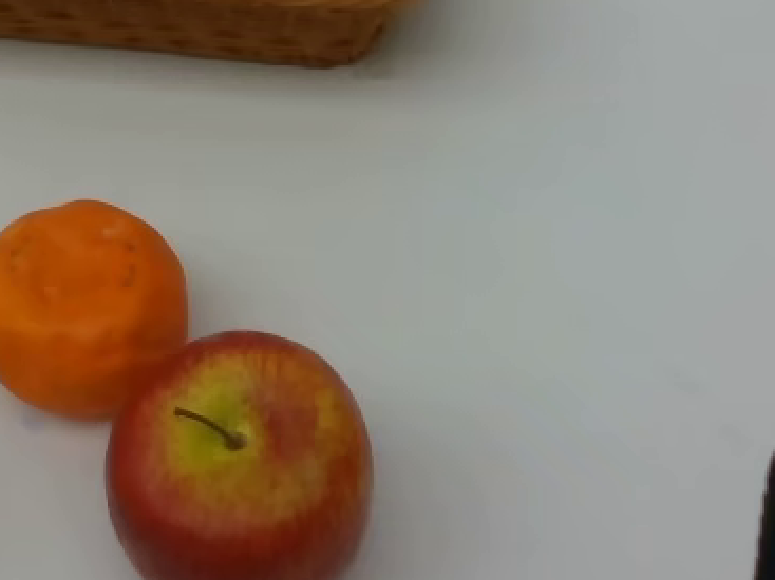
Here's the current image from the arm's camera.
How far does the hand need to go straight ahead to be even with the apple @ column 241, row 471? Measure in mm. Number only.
190

